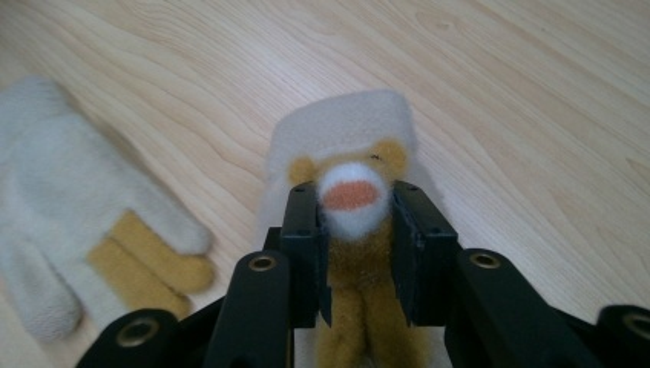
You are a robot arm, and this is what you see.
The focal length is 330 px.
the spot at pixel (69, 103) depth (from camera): 22.9 cm
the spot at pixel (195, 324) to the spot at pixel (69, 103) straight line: 24.0 cm
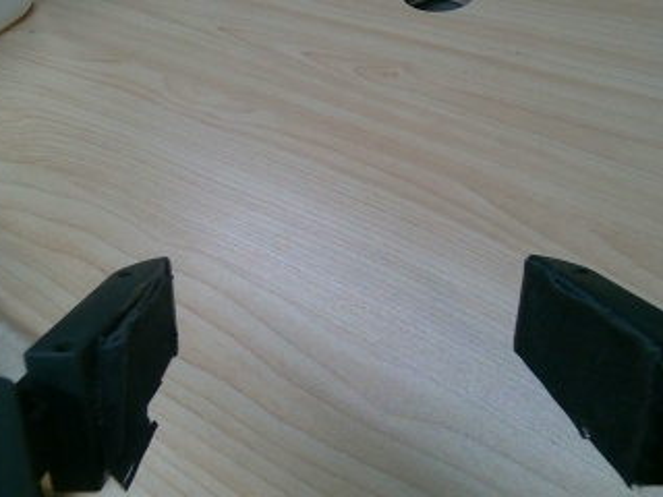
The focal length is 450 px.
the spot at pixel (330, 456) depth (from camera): 15.6 cm
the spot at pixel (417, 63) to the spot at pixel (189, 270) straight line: 18.6 cm
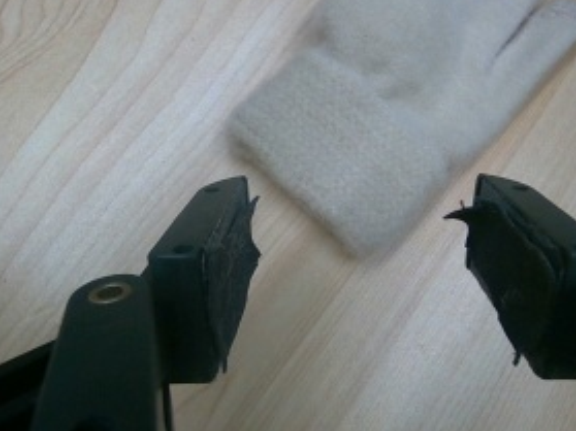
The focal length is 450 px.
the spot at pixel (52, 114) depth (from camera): 17.6 cm
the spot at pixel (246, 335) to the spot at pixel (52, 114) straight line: 11.0 cm
